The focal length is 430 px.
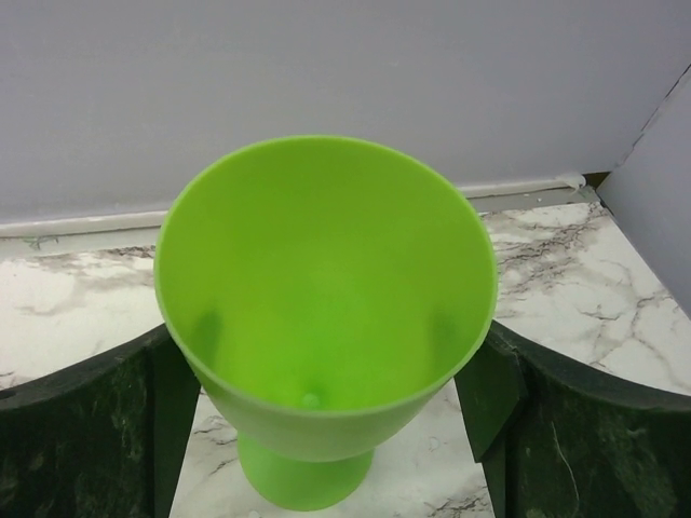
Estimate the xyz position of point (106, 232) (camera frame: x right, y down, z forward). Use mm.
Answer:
(-172, -20, 300)

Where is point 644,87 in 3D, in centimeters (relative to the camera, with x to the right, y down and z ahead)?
(24.3, -14.2, 34.3)

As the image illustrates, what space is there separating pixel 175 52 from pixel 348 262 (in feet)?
0.586

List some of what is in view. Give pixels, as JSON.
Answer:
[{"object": "lime wine glass", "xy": [324, 270]}]

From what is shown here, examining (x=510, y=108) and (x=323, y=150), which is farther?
(x=510, y=108)

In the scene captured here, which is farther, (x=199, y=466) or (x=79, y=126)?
(x=79, y=126)

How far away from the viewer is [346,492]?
0.708 feet

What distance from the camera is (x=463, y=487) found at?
0.225 meters

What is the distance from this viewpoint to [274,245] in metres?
0.141

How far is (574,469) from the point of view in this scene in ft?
0.229

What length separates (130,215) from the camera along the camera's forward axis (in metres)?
0.306

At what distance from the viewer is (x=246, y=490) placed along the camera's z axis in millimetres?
212

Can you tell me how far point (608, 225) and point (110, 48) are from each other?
0.389 m

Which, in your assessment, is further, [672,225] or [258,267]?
[672,225]

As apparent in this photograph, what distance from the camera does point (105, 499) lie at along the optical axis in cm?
8.2

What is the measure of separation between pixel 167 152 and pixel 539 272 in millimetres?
284

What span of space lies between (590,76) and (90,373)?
1.223ft

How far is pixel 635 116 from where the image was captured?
1.200 ft
